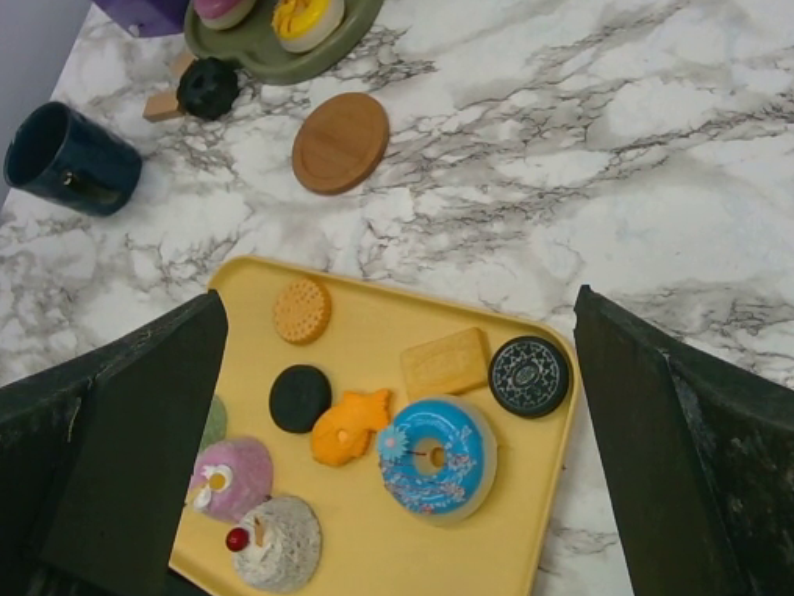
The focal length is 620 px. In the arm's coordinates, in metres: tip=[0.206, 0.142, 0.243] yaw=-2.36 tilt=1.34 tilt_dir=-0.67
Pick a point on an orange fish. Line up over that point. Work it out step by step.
Orange fish: at (344, 429)
Going straight down, the gripper lands at: (602, 425)
Gap right in the image ≈ -0.156 m
Gap up in the image ≈ 0.007 m
Image right, in the arm's axes = (cos(yaw), sin(yaw)) = (cos(-2.36), sin(-2.36)) = (-0.710, -0.704)
Image up, in the arm's axes = (-sin(yaw), cos(yaw)) = (0.704, -0.710)
Move = gap right × image right + gap up × image up = -0.156 × (-0.710, -0.704) + 0.007 × (0.704, -0.710) = (0.116, 0.105) m
Target = tip + move = (0.206, 0.142) + (0.116, 0.105) = (0.322, 0.247) m
Distance to move = √(0.116² + 0.105²) = 0.156 m
Lined up before moving (within 0.02 m)? 0.156 ≥ 0.02, so no
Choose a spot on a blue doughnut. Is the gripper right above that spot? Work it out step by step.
Blue doughnut: at (444, 424)
Going straight down, the gripper lands at: (602, 425)
Gap right in the image ≈ -0.079 m
Gap up in the image ≈ 0.003 m
Image right, in the arm's axes = (cos(yaw), sin(yaw)) = (cos(-2.36), sin(-2.36)) = (-0.710, -0.704)
Image up, in the arm's axes = (-sin(yaw), cos(yaw)) = (0.704, -0.710)
Move = gap right × image right + gap up × image up = -0.079 × (-0.710, -0.704) + 0.003 × (0.704, -0.710) = (0.058, 0.053) m
Target = tip + move = (0.206, 0.142) + (0.058, 0.053) = (0.264, 0.195) m
Distance to move = √(0.058² + 0.053²) = 0.079 m
Lined up (within 0.02 m)? 0.079 ≥ 0.02, so no
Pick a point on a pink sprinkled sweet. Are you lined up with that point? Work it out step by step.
Pink sprinkled sweet: at (233, 471)
Going straight down, the gripper lands at: (602, 425)
Gap right in the image ≈ -0.233 m
Gap up in the image ≈ -0.017 m
Image right, in the arm's axes = (cos(yaw), sin(yaw)) = (cos(-2.36), sin(-2.36)) = (-0.710, -0.704)
Image up, in the arm's axes = (-sin(yaw), cos(yaw)) = (0.704, -0.710)
Move = gap right × image right + gap up × image up = -0.233 × (-0.710, -0.704) + (-0.017) × (0.704, -0.710) = (0.153, 0.176) m
Target = tip + move = (0.206, 0.142) + (0.153, 0.176) = (0.359, 0.318) m
Distance to move = √(0.153² + 0.176²) = 0.233 m
Lined up (within 0.02 m)? 0.233 ≥ 0.02, so no
